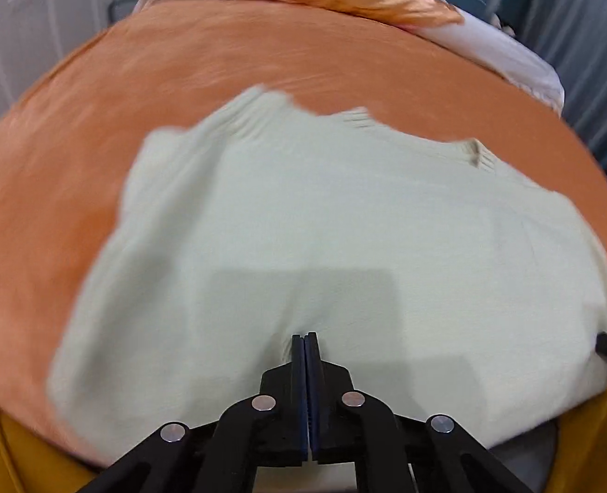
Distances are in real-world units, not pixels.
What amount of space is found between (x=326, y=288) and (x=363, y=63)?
0.400m

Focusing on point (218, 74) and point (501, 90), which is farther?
point (501, 90)

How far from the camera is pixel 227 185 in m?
0.167

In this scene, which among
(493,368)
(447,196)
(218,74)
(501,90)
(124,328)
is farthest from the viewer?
(501,90)

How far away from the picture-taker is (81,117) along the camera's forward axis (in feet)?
0.699

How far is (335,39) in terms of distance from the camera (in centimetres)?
44.4

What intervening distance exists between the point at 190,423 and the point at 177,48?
1.545 feet

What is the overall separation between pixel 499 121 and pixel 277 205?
0.501m

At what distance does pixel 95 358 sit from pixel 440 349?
0.603 feet

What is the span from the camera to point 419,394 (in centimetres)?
12.6

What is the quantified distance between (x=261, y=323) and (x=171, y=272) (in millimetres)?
54

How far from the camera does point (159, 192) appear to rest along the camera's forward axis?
149 millimetres

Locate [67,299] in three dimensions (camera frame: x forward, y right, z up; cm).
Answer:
(12.3, -13.8, -2.7)

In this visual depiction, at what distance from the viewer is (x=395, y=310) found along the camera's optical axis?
14.7 cm

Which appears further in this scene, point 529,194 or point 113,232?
point 529,194

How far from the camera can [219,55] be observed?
1.057 ft

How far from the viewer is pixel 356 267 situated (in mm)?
155

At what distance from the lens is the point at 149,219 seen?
0.456 ft

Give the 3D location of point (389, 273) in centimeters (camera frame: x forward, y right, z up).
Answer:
(15.8, 4.9, -1.5)

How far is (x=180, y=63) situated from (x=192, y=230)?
0.978 ft

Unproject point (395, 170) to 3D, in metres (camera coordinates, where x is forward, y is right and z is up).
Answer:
(0.206, 0.070, 0.059)

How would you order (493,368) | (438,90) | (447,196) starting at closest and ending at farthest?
(493,368) < (447,196) < (438,90)

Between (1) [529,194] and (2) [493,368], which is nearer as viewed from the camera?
(2) [493,368]
